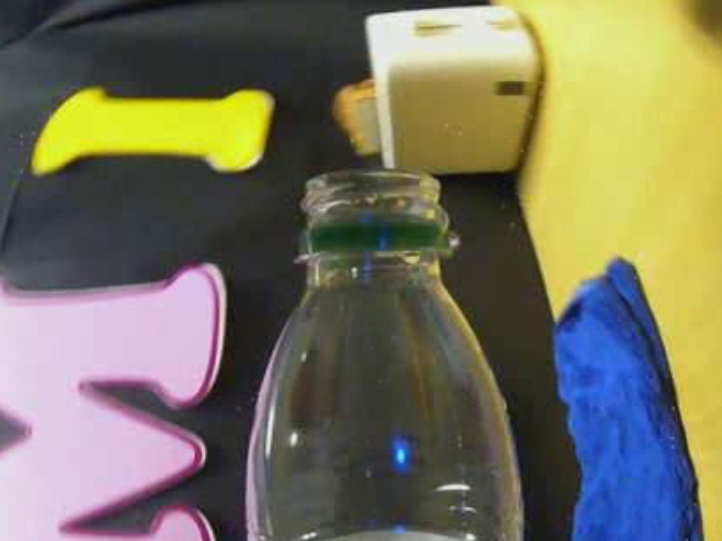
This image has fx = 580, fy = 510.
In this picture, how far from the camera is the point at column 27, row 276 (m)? 0.530 metres
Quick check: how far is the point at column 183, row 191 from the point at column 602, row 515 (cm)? 52.9 centimetres
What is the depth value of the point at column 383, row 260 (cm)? 10.8 centimetres
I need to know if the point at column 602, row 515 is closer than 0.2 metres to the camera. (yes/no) no
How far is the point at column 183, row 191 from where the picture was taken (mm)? 598 millimetres
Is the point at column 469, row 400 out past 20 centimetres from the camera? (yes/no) no
